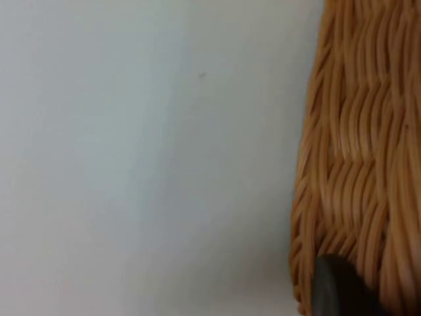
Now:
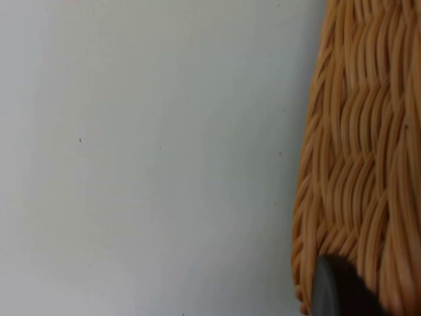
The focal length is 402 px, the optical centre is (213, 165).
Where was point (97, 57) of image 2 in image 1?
out of view
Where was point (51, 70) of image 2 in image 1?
out of view
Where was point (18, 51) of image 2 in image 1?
out of view
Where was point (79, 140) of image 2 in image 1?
out of view
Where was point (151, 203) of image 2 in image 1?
out of view
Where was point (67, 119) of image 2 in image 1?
out of view
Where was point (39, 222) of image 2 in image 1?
out of view
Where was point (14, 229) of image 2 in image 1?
out of view
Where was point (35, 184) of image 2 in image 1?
out of view
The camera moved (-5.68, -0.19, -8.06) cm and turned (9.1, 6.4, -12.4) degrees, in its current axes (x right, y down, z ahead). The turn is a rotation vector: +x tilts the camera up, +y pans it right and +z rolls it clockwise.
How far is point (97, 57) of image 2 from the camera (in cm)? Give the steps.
Same point in image 1: out of view, so can't triangulate
Estimated depth ≈ 17.3 cm
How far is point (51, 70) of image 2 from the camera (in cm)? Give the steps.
Same point in image 1: out of view, so can't triangulate
Estimated depth ≈ 16.3 cm
